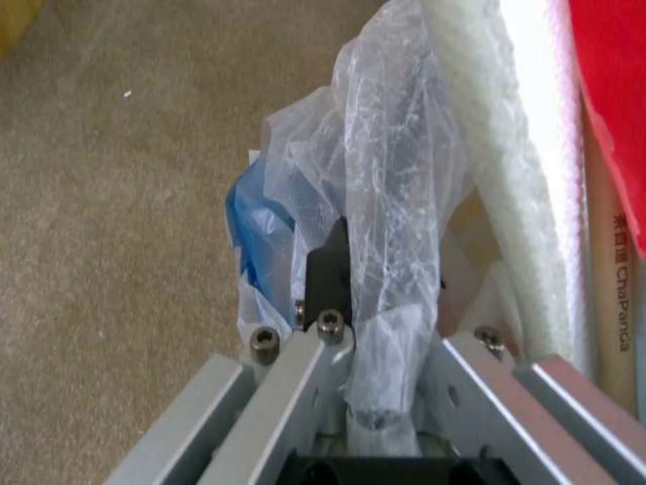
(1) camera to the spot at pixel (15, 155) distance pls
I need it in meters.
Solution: 0.459m.
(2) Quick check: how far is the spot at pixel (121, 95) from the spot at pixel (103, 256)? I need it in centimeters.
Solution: 22.6cm.
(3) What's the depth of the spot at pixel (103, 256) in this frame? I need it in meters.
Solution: 0.436m.
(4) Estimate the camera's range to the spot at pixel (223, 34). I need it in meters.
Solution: 0.659m.
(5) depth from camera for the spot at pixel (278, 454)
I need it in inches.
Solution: 2.6in.
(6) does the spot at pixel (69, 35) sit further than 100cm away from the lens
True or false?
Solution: False.
